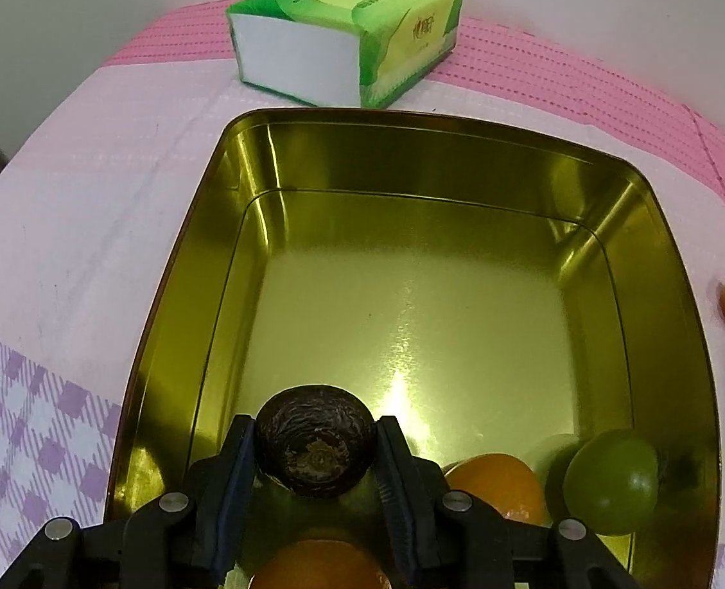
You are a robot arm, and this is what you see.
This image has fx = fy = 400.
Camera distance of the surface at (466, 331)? 5.8 in
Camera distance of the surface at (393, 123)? 5.6 in
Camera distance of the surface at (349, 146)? 6.0 in
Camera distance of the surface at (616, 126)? 9.1 in
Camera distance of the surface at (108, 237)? 6.5 in
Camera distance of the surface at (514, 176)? 6.2 in
